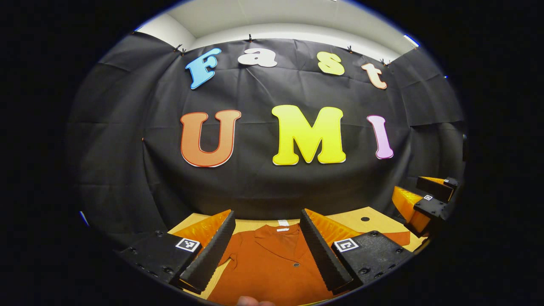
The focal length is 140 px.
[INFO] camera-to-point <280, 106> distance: 58.2 cm
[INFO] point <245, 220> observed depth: 63.5 cm
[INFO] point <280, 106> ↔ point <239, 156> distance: 31.8 cm
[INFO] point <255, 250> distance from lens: 38.3 cm
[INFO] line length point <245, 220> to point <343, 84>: 101.0 cm
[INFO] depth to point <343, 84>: 59.1 cm
